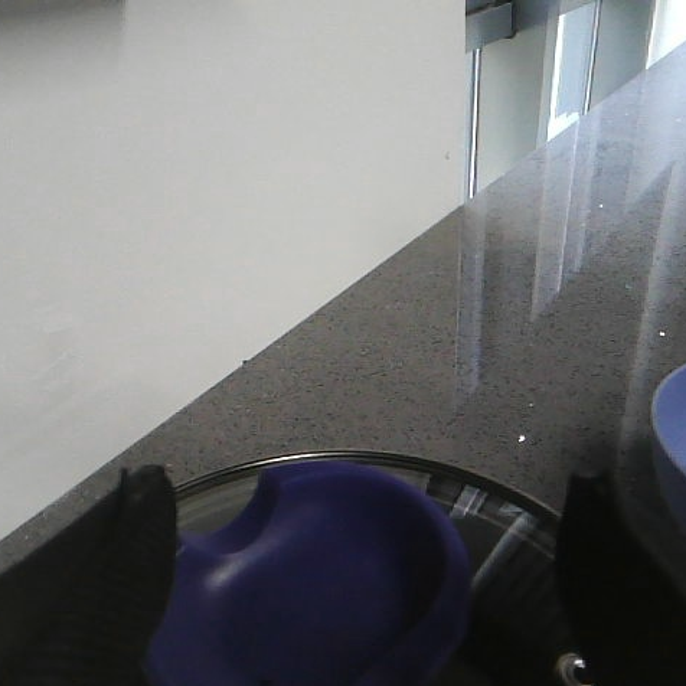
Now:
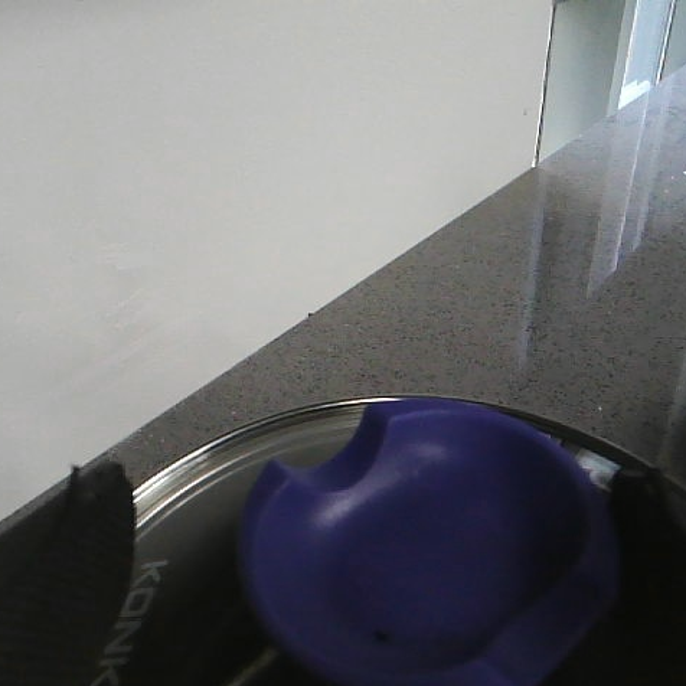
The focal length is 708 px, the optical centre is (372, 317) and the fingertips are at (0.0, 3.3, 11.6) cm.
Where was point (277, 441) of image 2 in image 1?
[198, 504]
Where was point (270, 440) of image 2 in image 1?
[192, 502]
